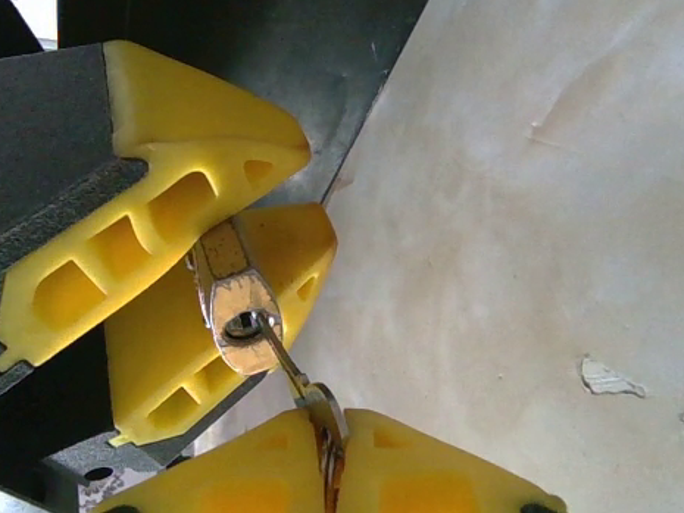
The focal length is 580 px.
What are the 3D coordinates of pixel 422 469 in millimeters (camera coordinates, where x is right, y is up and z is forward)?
(10, -27, 74)

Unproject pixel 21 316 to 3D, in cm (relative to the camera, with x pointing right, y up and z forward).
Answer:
(-4.9, -0.9, 8.7)

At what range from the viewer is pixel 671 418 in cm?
8.4

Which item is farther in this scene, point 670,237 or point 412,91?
point 412,91

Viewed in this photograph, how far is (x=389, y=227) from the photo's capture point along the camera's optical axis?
161 millimetres

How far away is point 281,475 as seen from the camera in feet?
0.237

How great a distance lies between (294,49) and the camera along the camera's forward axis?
0.480 ft

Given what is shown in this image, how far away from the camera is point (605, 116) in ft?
0.309

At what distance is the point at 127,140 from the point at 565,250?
75 mm

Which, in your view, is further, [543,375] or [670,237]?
[543,375]

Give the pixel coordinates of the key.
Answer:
(294, 377)

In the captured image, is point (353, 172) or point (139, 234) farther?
point (353, 172)

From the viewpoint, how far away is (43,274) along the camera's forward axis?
0.278ft

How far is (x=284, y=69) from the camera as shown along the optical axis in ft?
0.495

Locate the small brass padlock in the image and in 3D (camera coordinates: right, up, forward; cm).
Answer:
(234, 297), at (-1.9, -0.7, 10.0)

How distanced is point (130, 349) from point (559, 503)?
91 mm

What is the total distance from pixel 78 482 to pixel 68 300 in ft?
0.194

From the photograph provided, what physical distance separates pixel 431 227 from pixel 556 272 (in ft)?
0.138

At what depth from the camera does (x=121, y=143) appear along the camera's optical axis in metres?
0.085
